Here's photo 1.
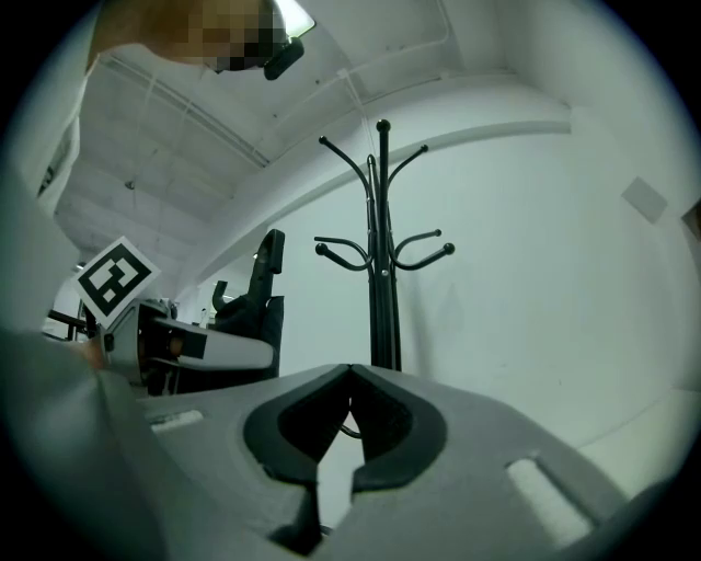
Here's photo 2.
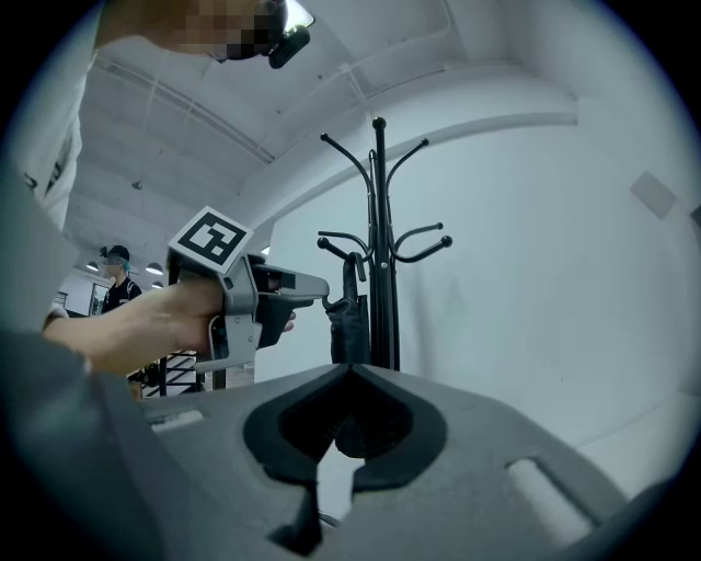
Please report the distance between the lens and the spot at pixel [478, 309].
Approximately 17.7 inches
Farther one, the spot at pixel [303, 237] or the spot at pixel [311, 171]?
The spot at pixel [311, 171]
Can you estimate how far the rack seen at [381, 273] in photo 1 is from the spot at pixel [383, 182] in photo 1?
Approximately 6.3 inches
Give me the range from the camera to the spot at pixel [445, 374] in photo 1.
Approximately 17.5 inches
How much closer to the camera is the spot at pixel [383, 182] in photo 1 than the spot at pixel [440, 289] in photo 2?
11.1 inches
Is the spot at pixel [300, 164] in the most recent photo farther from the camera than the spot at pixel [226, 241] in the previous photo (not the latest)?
No
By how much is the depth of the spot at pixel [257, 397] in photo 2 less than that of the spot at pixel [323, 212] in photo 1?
37.0 inches
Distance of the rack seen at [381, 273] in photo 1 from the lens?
Approximately 11.9 inches
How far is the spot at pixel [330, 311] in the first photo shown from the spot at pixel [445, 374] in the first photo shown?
Approximately 20.4 inches
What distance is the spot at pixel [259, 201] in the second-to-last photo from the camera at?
Approximately 67.5 inches
